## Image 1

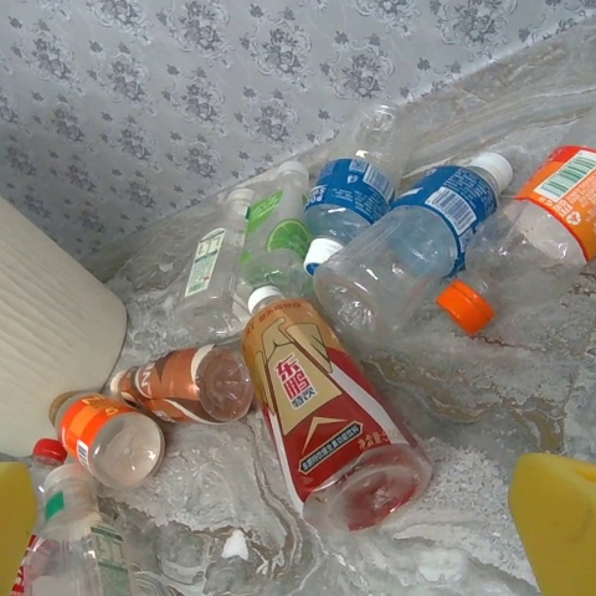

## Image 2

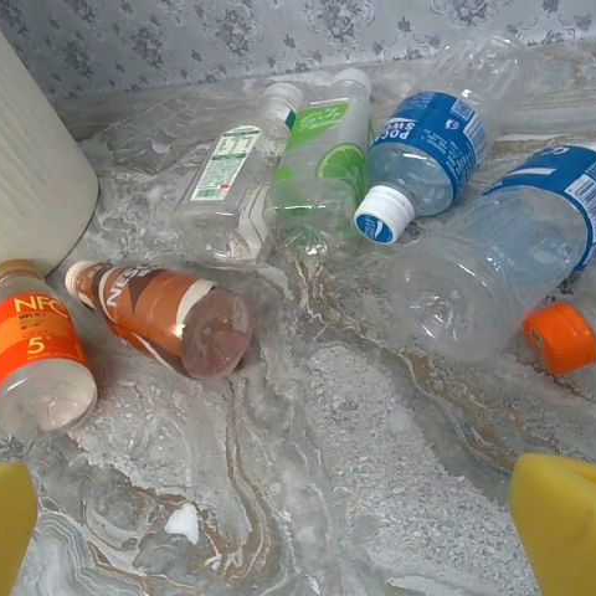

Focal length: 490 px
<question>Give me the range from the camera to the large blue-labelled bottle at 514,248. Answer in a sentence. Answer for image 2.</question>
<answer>It's roughly 8.4 in from the lens.</answer>
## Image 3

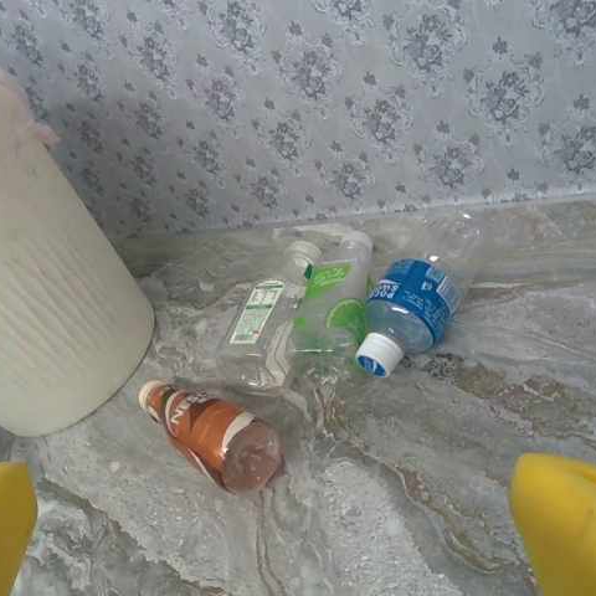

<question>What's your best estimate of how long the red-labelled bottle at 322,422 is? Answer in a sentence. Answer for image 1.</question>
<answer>I'd put the red-labelled bottle at 322,422 at 5.6 in.</answer>
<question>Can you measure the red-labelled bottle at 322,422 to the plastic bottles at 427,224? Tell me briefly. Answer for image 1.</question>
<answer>Somewhere around 5.3 in.</answer>
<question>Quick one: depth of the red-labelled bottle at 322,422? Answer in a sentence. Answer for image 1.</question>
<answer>That's 9.7 in.</answer>
